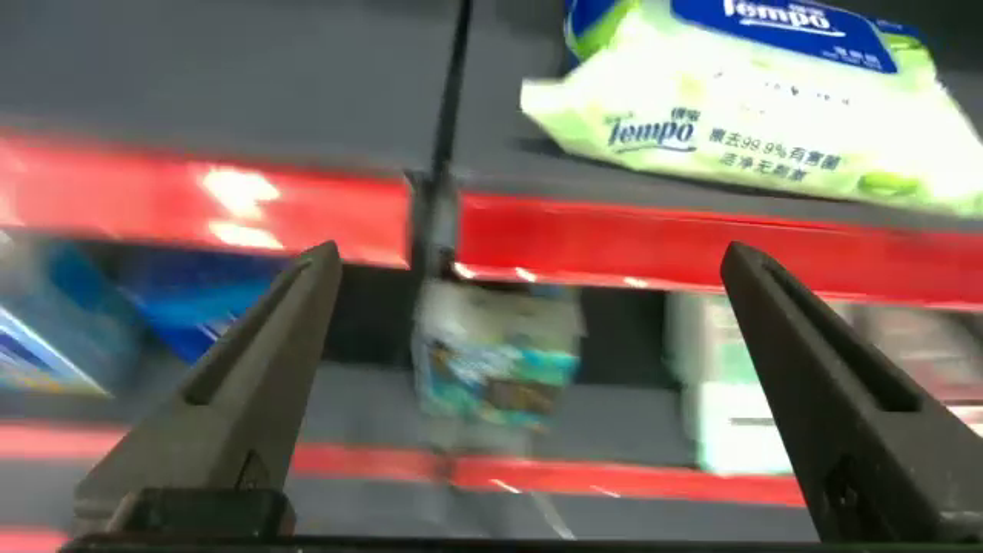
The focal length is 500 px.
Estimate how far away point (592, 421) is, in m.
0.601
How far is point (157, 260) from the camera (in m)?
0.493
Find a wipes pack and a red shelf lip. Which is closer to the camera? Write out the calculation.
Wipes pack: pixel (770, 92), depth ~ 19.6 cm
Red shelf lip: pixel (89, 191), depth ~ 22.5 cm
Comparison: 19.6 < 22.5
Answer: wipes pack
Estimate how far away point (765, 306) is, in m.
0.106
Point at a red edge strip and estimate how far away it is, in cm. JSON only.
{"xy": [33, 443], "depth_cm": 55.3}
